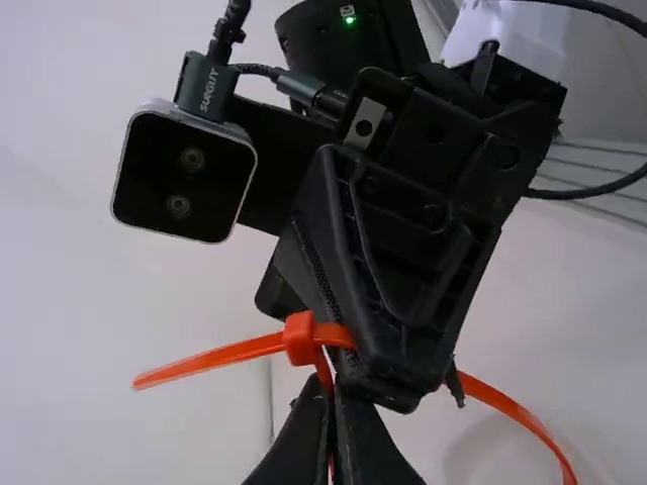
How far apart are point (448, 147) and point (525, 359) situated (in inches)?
18.02

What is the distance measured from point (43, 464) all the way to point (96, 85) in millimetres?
635

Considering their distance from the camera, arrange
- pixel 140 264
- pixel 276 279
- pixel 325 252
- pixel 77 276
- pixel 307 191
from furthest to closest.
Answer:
pixel 140 264
pixel 77 276
pixel 276 279
pixel 307 191
pixel 325 252

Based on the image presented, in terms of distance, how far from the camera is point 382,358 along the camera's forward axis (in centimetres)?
7.1

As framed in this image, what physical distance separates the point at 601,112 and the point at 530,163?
99.6cm

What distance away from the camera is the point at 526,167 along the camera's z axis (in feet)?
0.435

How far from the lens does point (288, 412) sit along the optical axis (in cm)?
76.5

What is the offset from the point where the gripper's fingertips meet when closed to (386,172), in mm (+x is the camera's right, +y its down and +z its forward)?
(17, -58, 33)

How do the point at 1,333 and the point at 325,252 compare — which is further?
the point at 1,333

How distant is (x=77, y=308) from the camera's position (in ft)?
1.997

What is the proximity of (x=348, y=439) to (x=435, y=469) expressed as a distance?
49.9 cm

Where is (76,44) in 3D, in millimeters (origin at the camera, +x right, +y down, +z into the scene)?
(-462, -364, 705)

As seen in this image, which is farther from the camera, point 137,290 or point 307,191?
point 137,290

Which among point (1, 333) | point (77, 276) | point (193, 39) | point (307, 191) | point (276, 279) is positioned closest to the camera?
point (307, 191)

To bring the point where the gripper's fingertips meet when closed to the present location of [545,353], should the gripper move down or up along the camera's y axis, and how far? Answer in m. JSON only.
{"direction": "down", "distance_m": 0.100}

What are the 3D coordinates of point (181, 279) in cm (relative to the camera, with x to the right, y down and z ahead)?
(-33.8, 7.4, 88.3)

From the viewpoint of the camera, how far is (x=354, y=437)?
6.2 centimetres

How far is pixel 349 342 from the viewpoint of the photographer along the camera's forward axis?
0.255 feet

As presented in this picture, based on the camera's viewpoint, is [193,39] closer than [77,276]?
No

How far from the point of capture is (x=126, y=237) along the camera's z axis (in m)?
0.833

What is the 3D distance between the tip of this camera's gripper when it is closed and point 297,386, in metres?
0.759

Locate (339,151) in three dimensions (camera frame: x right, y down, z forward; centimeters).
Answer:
(0.2, -3.0, 12.3)

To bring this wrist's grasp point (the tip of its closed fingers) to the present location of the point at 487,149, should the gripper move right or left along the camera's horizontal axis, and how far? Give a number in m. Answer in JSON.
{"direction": "right", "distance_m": 0.052}

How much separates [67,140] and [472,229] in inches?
33.96

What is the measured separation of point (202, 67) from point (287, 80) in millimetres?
72

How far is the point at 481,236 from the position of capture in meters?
0.123

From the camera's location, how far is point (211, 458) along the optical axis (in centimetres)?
60.0
